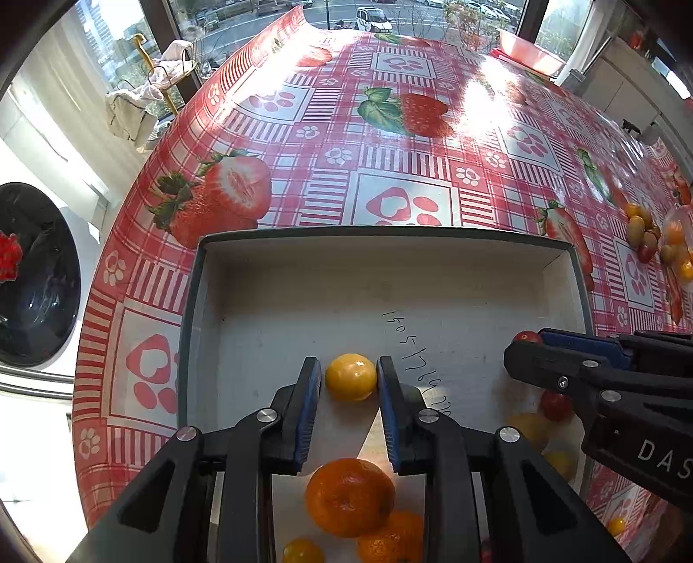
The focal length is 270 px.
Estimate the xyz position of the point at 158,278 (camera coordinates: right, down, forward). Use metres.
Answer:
(-0.110, -0.004, 0.130)

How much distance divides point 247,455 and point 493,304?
0.139m

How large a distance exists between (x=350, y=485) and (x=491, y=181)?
0.704ft

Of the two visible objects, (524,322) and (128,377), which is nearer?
(128,377)

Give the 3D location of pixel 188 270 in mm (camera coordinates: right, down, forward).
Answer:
(-96, -8, 143)

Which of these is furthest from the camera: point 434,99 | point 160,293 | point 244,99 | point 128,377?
point 434,99

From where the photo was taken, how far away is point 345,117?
201 millimetres

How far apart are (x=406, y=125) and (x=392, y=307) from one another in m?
0.162

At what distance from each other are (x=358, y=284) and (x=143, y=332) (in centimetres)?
12.6

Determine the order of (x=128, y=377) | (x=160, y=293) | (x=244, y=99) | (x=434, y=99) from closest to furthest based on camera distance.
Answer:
(x=128, y=377), (x=160, y=293), (x=244, y=99), (x=434, y=99)

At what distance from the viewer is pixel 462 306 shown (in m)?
0.136

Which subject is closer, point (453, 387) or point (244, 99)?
point (453, 387)

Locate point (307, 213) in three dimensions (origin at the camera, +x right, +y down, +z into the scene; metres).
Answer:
(-0.025, -0.044, 0.166)

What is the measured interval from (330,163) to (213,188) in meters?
0.085

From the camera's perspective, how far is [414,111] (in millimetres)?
207

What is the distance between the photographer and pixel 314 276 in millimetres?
143

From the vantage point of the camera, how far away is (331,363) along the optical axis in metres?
0.117

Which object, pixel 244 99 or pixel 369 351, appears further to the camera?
pixel 244 99

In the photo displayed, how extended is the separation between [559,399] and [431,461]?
0.336 ft

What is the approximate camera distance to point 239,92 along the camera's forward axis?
0.592 feet

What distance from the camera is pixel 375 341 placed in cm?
13.1

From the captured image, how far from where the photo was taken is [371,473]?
90 millimetres

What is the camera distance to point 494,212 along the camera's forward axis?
16.5 cm
